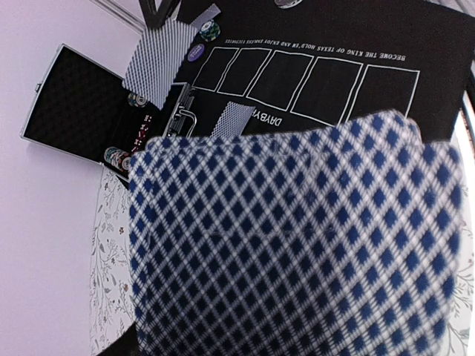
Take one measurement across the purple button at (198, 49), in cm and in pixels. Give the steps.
Physical size ≈ 4.6 cm
Edges: (188, 60), (204, 44)
Size in the image = sqrt((204 - 188)^2 + (60 - 44)^2) = 23 px
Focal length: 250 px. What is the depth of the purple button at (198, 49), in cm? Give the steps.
Depth = focal length * physical size / size in the image = 250 * 4.6 / 23 = 50.0 cm
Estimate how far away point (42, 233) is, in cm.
43.7
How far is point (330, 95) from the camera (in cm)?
29.1
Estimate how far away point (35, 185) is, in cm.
43.8
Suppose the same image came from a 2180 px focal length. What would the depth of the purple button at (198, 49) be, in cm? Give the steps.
Depth = focal length * physical size / size in the image = 2180 * 4.6 / 23 = 436.0 cm
